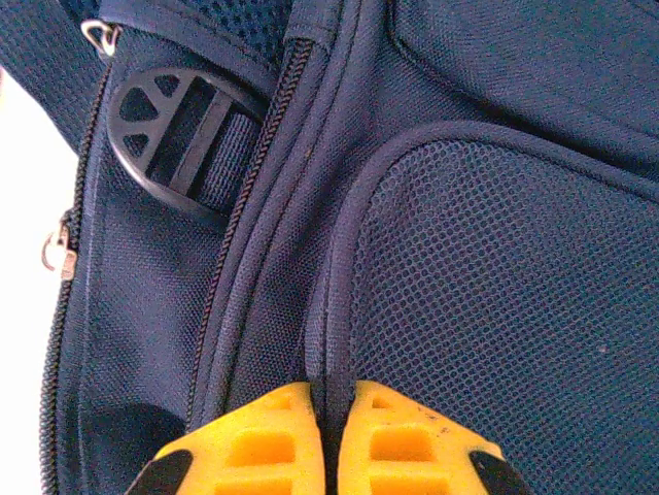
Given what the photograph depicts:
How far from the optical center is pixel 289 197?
0.091 metres

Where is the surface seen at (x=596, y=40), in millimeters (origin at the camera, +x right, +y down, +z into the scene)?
(71, -56, 107)

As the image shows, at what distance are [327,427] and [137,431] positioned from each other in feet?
0.197

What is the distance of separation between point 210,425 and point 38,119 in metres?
0.148

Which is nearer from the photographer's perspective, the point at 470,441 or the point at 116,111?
the point at 470,441

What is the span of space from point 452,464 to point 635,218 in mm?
94

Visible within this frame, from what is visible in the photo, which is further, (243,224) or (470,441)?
(243,224)

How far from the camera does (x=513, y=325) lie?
0.335 feet

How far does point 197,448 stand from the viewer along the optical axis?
0.209 feet

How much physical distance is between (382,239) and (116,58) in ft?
0.243

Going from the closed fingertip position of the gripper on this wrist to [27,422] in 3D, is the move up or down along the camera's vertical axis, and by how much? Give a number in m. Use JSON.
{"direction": "down", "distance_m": 0.037}

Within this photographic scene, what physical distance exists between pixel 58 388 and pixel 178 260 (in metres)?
0.042

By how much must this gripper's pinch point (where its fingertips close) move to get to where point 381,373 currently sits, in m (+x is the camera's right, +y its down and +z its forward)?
(0.011, -0.007, 0.001)

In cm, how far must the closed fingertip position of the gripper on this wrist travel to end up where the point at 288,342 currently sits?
1.7

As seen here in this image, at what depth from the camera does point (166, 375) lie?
102 mm

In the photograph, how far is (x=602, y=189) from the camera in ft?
0.357

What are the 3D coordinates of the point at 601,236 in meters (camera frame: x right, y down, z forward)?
(0.074, -0.004, 0.109)

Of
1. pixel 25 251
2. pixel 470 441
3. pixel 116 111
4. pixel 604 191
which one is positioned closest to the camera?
pixel 470 441

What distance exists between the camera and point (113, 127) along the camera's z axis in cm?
8.8

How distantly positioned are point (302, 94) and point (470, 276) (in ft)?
0.192

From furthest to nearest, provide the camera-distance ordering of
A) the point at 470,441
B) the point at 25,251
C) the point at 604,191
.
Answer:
1. the point at 25,251
2. the point at 604,191
3. the point at 470,441

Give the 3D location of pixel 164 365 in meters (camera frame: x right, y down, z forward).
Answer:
(-0.042, 0.028, 0.101)

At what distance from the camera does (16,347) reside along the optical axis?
165mm

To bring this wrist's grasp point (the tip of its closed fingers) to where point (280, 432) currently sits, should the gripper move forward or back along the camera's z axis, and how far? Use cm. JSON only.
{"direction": "back", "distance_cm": 2.4}

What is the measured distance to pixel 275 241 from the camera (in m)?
0.091

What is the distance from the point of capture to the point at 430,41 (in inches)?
3.82
